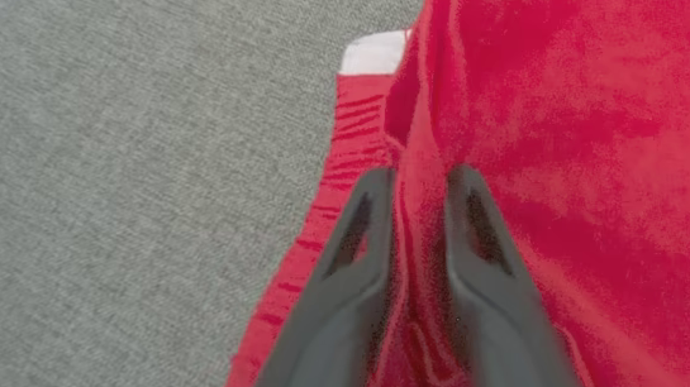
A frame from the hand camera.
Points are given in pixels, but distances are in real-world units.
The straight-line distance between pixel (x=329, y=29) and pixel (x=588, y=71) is 2.7 inches.
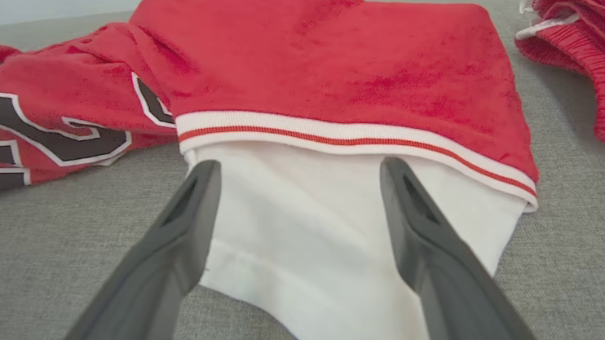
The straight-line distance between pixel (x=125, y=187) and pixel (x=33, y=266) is 2.1 inches.
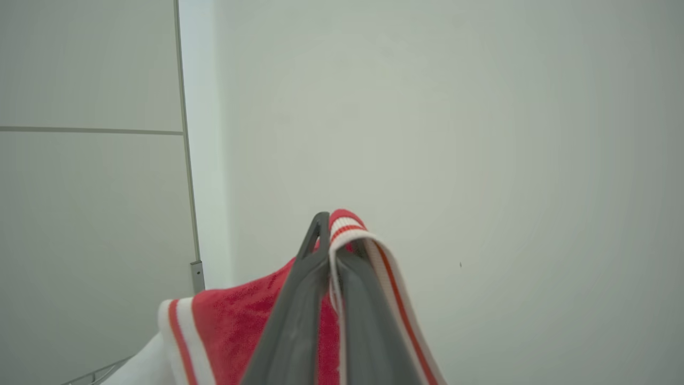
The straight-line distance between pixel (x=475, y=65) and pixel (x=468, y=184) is 7.5 inches.
